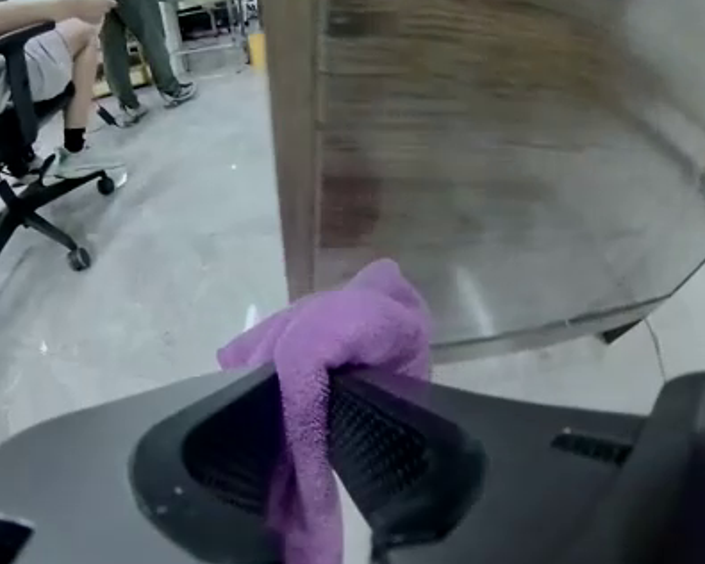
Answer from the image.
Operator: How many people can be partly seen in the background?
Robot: Two people
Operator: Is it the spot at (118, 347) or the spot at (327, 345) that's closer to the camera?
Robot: The spot at (327, 345).
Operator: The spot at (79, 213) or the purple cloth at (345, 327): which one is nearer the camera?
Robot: The purple cloth at (345, 327).
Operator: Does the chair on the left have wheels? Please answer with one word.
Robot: Yes
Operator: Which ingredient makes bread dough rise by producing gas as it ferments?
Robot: Yeast
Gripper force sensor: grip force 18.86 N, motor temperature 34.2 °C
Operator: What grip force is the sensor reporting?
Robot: 18.86 N
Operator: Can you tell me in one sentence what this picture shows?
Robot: A dark gripper holds a purple cloth beside a brown wood-grain panel, with the legs of a seated person and a standing person on a pale floor behind.
